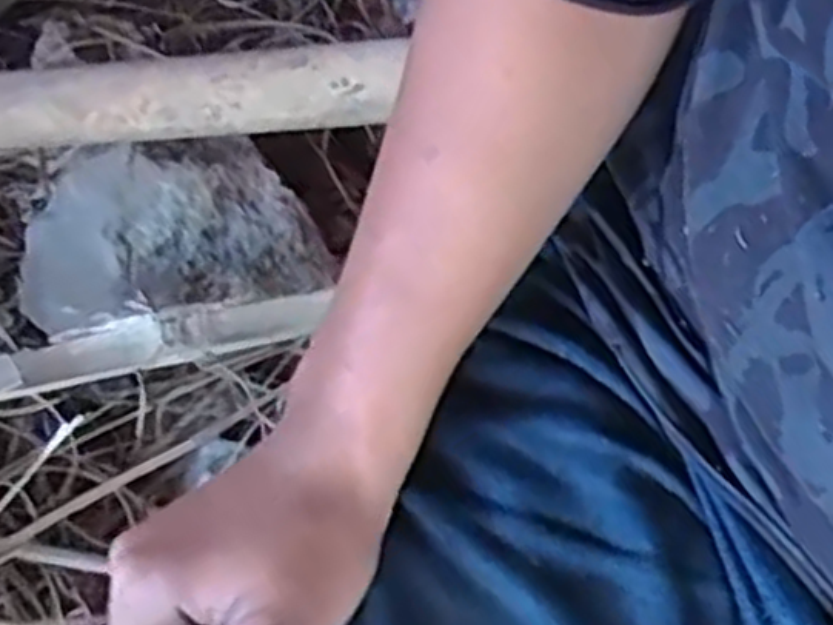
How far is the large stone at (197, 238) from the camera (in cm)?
63.9
